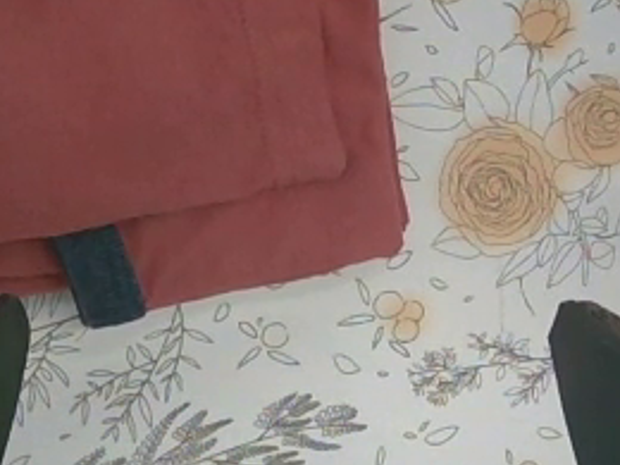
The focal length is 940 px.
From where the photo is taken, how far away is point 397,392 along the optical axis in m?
0.29

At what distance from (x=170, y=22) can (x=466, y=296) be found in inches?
4.92

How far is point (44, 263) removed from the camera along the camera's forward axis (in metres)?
0.26

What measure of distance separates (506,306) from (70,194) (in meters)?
0.14

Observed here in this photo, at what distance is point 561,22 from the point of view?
0.983 feet

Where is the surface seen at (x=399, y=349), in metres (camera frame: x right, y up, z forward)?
(0.028, -0.036, 0.295)

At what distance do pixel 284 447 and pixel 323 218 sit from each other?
7.3 centimetres

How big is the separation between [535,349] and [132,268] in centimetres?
13.3

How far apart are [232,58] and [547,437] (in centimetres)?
15.8

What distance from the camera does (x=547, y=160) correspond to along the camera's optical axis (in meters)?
0.30

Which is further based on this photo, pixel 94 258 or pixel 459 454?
pixel 459 454

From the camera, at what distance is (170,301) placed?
0.26 meters

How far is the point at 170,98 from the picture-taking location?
0.830 ft

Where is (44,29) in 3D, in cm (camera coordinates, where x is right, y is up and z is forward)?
(-7.0, 5.4, 24.5)

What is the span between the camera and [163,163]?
251 mm

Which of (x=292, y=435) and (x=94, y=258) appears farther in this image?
(x=292, y=435)

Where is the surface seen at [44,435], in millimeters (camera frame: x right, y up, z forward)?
(-79, -60, 276)

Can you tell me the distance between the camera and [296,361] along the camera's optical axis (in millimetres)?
289

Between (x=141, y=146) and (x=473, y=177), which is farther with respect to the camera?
(x=473, y=177)

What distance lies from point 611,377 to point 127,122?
0.525 ft

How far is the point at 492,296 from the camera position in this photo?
29.9 cm
